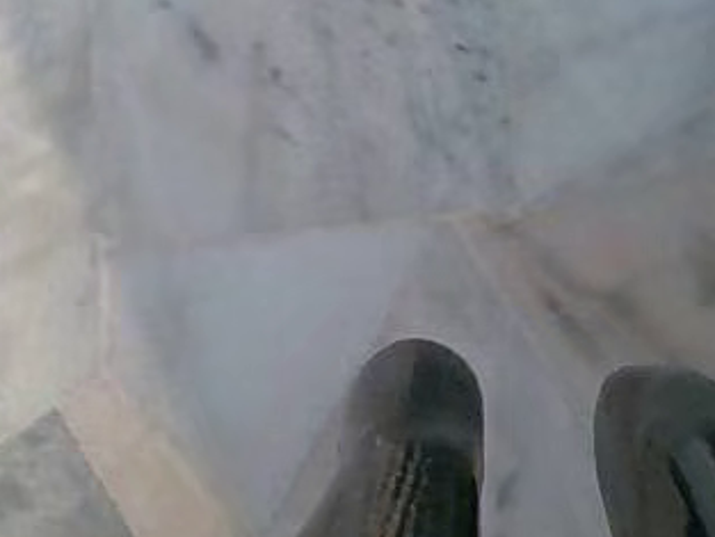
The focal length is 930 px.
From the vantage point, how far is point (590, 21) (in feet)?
2.28

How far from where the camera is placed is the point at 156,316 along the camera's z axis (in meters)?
0.69

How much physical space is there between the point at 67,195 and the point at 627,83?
42.7 cm

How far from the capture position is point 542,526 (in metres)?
0.64

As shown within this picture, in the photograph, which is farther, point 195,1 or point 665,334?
point 195,1

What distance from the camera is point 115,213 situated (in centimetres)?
71.0

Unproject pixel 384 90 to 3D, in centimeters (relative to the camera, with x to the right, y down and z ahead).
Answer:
(2.2, -13.1, 70.2)

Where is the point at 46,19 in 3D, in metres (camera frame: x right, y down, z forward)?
(-0.238, -0.190, 0.742)

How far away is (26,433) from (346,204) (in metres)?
0.29

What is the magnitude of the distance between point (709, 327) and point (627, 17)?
23.9 cm

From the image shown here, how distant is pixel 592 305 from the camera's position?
66.2cm

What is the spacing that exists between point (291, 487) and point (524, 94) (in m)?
0.34

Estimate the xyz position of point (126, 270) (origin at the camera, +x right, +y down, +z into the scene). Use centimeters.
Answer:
(-17.0, 0.3, 70.2)

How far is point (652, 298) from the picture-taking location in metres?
0.66

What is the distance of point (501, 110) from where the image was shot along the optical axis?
690 mm

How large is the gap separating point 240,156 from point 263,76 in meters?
0.06

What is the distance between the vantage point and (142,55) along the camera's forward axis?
72.8cm

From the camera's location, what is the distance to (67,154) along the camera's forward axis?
722 mm

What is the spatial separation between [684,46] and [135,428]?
492 mm

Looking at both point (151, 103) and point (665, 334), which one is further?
point (151, 103)
